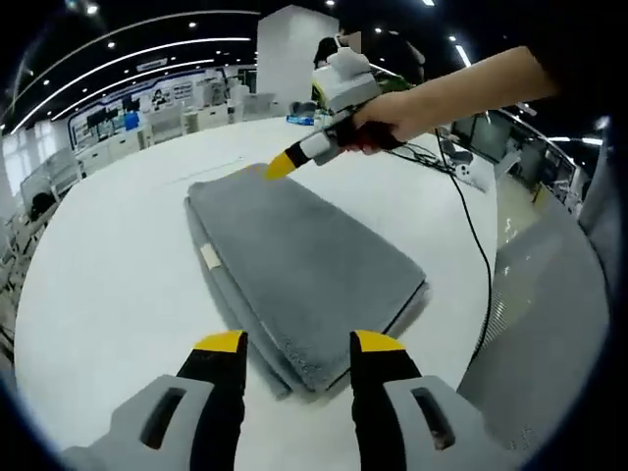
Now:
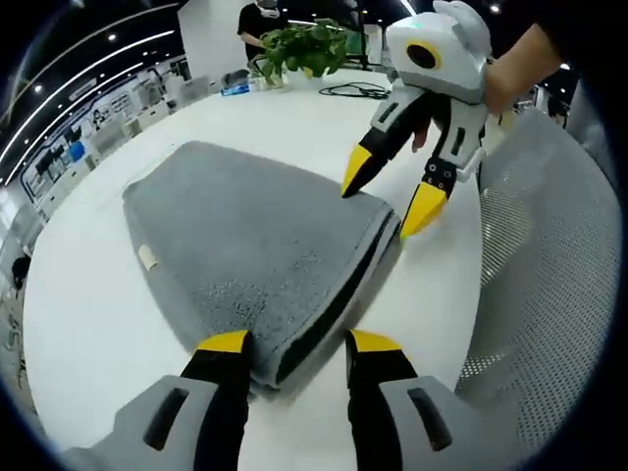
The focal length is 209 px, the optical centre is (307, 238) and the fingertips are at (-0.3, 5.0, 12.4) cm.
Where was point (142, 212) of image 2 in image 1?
[208, 213]
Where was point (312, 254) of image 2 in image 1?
[358, 298]
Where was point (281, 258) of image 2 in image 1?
[337, 293]
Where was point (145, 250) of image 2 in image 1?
[209, 249]
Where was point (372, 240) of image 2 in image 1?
[406, 301]
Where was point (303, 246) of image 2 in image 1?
[352, 290]
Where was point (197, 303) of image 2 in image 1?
[253, 313]
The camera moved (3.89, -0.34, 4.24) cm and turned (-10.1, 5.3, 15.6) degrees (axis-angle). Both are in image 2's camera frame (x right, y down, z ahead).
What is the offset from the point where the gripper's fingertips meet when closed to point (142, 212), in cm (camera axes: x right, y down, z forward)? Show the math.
Same point in image 1: (208, 213)
Lens distortion: too large to triangulate
Estimated depth: about 21.2 cm
Right of the camera: about -21.9 cm
Down from the camera: about -3.5 cm
From the fingertips = (right, down, depth) - fingertips = (-21.9, -3.5, 21.2) - (-0.3, 5.0, 12.4) = (-21.6, -8.5, 8.8) cm
Would the fingertips close on that exact spot? no
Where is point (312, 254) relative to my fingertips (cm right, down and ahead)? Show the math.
Same point in image 1: (358, 298)
Lens distortion: too large to triangulate
Estimated depth: about 15.1 cm
Right of the camera = (x - centre x) * depth / focal length = (312 - 307) * 15.1 / 209 = 0.4 cm
Down from the camera = (y - centre y) * depth / focal length = (254 - 238) * 15.1 / 209 = 1.2 cm
From the fingertips = (right, down, depth) - fingertips = (0.4, 1.2, 15.1) - (-0.3, 5.0, 12.4) = (0.7, -3.8, 2.7) cm
Would the fingertips close on that exact spot? no
